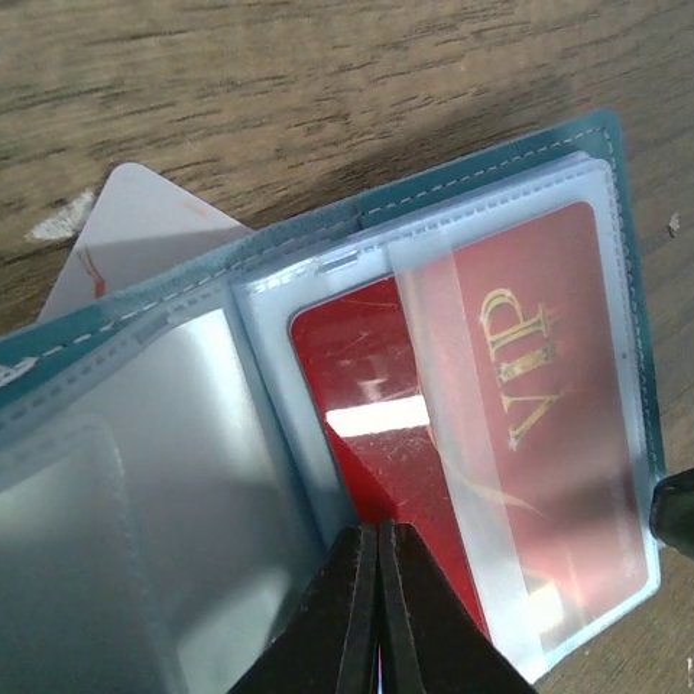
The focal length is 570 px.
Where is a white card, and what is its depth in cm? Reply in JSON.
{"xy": [125, 233], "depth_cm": 7.5}
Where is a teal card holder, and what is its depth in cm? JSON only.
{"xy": [600, 145], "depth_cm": 11.0}
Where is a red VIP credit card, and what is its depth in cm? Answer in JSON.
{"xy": [542, 435], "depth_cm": 10.0}
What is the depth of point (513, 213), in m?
0.089
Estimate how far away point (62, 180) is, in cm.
7.0
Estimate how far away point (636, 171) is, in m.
0.137
